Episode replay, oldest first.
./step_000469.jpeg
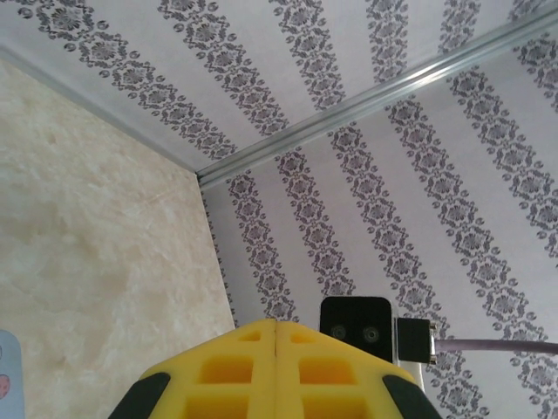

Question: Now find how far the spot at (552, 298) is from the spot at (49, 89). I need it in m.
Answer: Measured in 3D, the distance from the spot at (49, 89) to the spot at (552, 298) is 0.842 m.

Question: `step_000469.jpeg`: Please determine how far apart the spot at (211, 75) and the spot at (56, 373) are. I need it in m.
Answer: The direct distance between the spot at (211, 75) and the spot at (56, 373) works out to 0.473 m.

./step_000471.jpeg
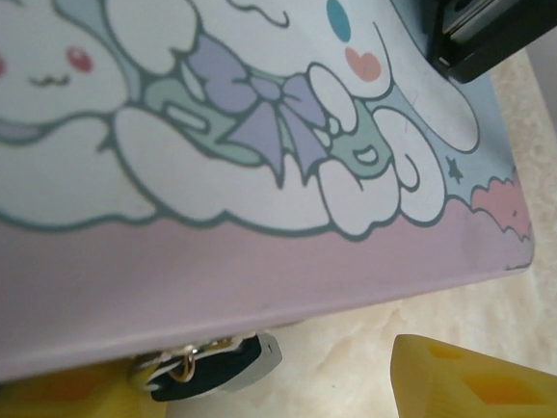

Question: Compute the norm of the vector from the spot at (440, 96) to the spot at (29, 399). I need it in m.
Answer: Measured point to point, the spot at (440, 96) and the spot at (29, 399) are 0.094 m apart.

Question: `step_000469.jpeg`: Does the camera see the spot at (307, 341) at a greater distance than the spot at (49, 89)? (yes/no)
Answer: no

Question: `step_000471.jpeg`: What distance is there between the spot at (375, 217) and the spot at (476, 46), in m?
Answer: The direct distance between the spot at (375, 217) and the spot at (476, 46) works out to 0.048 m.

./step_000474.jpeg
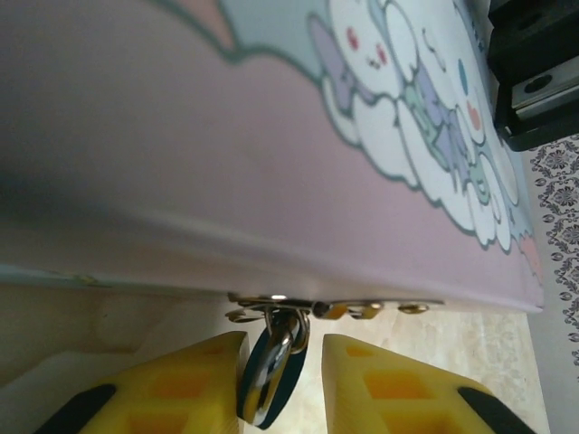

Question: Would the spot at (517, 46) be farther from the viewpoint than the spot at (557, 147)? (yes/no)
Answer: no

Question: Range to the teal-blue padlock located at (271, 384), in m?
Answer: The teal-blue padlock located at (271, 384) sits 0.072 m from the camera.

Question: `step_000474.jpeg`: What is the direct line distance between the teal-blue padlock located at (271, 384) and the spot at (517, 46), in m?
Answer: A string stretched from the teal-blue padlock located at (271, 384) to the spot at (517, 46) would measure 0.103 m.

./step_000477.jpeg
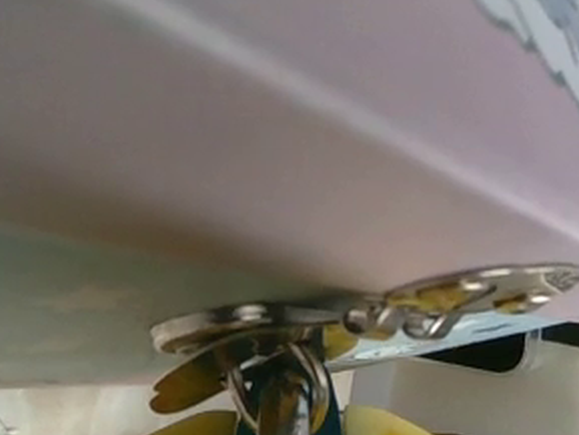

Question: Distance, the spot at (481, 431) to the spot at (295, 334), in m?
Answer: The 3D distance between the spot at (481, 431) and the spot at (295, 334) comes to 0.133 m.

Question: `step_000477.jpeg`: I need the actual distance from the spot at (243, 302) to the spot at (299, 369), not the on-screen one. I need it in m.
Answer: The 3D distance between the spot at (243, 302) and the spot at (299, 369) comes to 0.008 m.

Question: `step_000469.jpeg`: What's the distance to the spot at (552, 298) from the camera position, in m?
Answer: The camera depth at the spot at (552, 298) is 0.582 m.

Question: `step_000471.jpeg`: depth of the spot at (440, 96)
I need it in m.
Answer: The estimated depth of the spot at (440, 96) from the camera is 0.079 m.

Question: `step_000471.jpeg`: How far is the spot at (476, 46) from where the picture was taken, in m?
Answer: The distance from the camera to the spot at (476, 46) is 0.075 m.

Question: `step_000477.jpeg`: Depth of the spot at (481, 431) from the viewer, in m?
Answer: The depth of the spot at (481, 431) is 0.197 m.

